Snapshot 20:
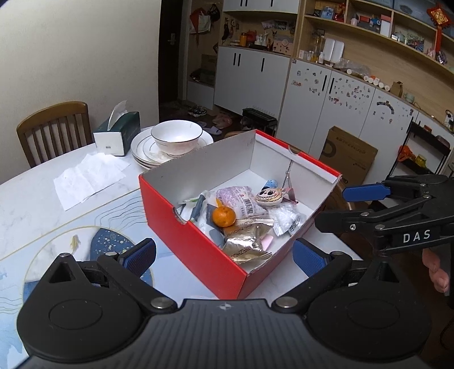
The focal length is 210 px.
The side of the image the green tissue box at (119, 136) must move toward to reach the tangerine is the right.
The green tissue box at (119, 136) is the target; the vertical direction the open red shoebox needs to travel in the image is up.
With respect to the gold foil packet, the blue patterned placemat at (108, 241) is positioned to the left in the frame.
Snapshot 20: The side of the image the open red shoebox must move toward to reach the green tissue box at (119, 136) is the left.
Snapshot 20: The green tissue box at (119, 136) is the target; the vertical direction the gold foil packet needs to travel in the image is up.
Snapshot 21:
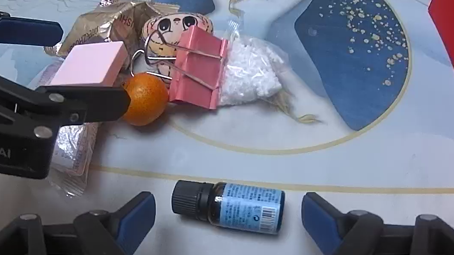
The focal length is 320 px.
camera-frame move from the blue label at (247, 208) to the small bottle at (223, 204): 12 millimeters to the left, 1 millimeter up and 3 millimeters forward
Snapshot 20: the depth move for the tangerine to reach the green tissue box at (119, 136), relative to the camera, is farther
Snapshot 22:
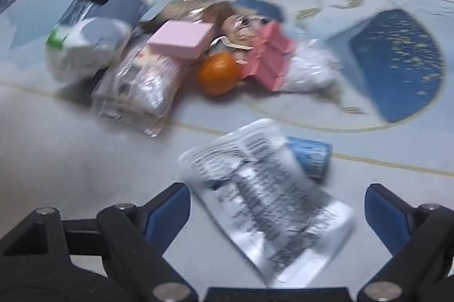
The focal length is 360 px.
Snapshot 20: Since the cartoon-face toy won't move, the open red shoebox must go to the right in the image to meet it.
